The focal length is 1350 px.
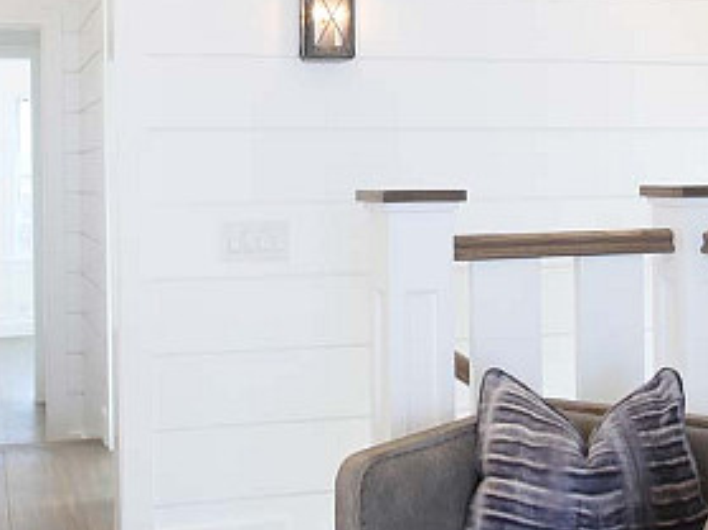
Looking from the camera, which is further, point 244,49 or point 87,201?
point 87,201

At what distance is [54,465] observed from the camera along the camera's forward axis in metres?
6.16

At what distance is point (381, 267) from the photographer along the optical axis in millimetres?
3267

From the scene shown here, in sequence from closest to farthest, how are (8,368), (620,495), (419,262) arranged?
(620,495)
(419,262)
(8,368)

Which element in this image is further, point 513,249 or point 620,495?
point 513,249

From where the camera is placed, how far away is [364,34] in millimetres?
4354

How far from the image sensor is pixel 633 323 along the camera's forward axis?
3.44m

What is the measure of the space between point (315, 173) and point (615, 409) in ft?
5.91

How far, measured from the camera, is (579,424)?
2951mm

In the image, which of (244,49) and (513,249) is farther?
(244,49)

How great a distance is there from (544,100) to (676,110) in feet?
1.71

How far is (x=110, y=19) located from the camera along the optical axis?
14.6 ft

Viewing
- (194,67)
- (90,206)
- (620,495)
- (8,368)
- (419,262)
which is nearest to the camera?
(620,495)

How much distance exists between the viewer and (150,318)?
4209mm

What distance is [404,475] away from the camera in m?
2.64

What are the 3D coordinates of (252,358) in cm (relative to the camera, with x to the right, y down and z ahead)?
(-32, 29, 431)

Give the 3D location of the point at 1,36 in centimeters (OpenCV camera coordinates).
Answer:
(-188, -123, 733)

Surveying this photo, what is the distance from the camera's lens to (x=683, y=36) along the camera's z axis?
4.71 metres

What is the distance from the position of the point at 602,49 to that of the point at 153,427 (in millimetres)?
1972

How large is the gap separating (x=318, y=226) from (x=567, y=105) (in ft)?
3.21

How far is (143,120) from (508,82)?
1230mm

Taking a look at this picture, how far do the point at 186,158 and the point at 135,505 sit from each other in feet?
3.55

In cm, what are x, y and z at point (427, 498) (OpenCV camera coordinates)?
(15, 46, 270)
